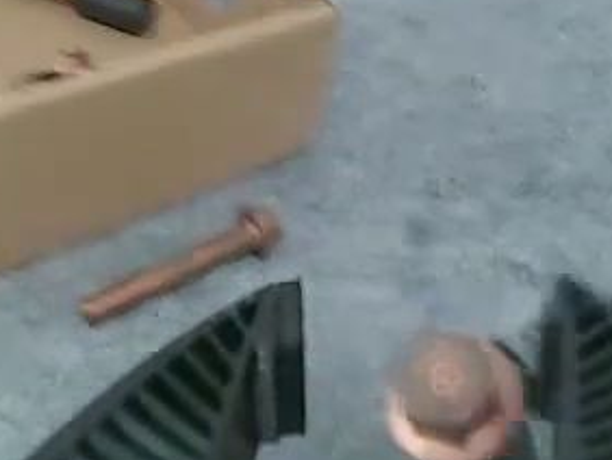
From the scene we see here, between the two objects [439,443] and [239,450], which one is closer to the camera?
[239,450]

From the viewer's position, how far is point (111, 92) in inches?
12.38

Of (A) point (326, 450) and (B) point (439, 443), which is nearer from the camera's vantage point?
(B) point (439, 443)

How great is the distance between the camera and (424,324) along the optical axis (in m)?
0.34

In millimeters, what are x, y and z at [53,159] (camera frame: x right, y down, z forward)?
(-81, -23, 318)

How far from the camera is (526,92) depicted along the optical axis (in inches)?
17.77

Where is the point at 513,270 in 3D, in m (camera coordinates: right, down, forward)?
(0.078, 0.015, 0.368)

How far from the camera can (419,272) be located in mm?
361

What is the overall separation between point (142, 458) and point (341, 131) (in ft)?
1.07

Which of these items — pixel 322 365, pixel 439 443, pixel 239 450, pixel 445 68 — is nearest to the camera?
pixel 239 450

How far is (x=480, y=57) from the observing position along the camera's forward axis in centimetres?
46.8

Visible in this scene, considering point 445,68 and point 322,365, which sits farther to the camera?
point 445,68

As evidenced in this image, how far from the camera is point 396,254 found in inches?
14.42

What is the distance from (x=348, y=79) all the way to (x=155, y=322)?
0.16 meters

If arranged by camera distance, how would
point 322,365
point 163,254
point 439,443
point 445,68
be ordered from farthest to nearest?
1. point 445,68
2. point 163,254
3. point 322,365
4. point 439,443

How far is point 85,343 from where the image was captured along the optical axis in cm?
32.2

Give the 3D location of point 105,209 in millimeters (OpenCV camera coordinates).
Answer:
(-70, -8, 349)

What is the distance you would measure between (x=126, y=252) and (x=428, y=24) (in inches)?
8.41

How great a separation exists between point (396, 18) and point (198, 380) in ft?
1.31

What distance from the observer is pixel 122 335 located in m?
0.33

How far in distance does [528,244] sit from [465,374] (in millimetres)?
242

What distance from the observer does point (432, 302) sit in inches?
13.86

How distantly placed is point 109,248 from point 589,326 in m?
0.26
